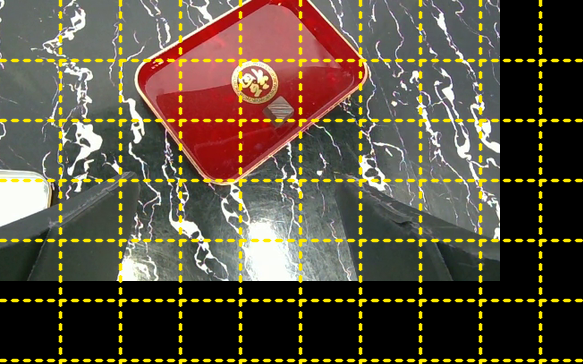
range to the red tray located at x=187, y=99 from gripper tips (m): 0.260
